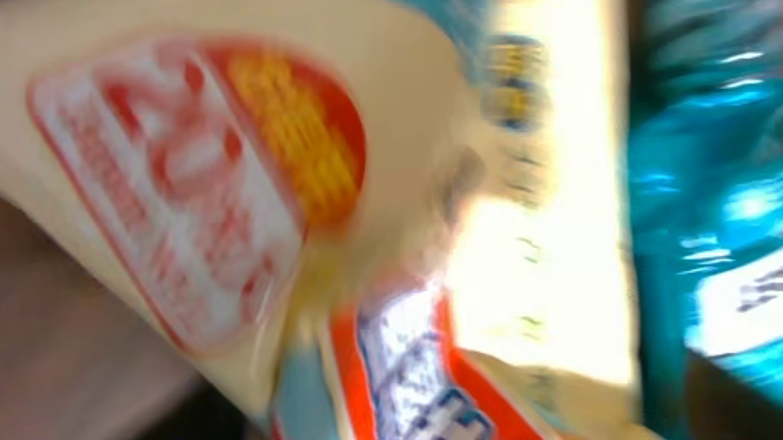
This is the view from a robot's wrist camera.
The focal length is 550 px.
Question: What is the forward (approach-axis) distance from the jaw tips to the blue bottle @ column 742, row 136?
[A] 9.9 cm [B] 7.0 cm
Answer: B

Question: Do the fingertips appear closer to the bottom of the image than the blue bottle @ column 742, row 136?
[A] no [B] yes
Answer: B

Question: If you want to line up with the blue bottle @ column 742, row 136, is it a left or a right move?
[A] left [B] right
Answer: B

